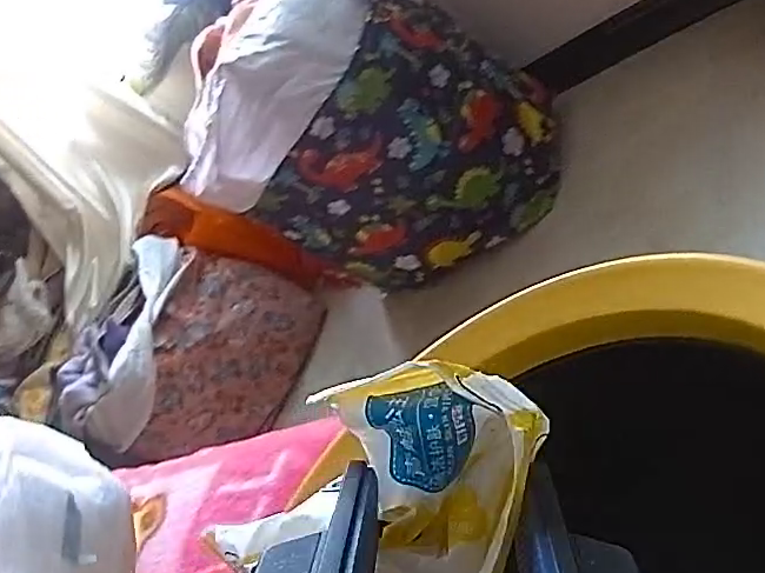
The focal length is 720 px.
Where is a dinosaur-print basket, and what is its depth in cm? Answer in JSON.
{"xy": [427, 159], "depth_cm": 116.9}
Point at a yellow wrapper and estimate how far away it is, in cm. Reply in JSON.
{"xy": [447, 435], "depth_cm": 11.5}
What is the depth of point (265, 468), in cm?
39.5
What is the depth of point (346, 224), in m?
1.25
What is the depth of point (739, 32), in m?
1.17
